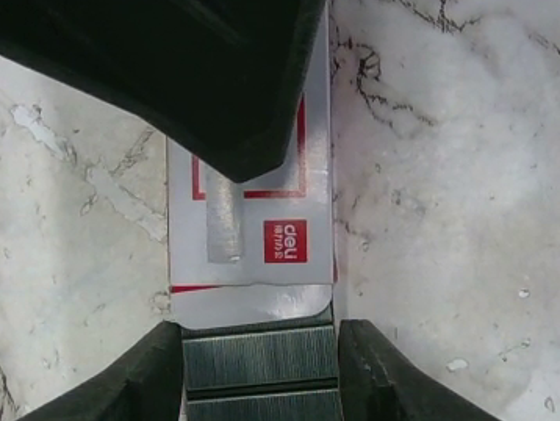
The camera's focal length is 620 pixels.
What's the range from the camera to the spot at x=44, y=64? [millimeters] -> 88 mm from the camera.
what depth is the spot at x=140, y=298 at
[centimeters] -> It's about 15.8 cm away.
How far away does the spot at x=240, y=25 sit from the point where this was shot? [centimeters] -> Its depth is about 9.0 cm.
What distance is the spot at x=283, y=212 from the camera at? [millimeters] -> I'd say 142 mm.
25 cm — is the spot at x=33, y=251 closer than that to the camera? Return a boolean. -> True
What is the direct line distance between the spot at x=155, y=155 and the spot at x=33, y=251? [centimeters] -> About 4.1 cm.
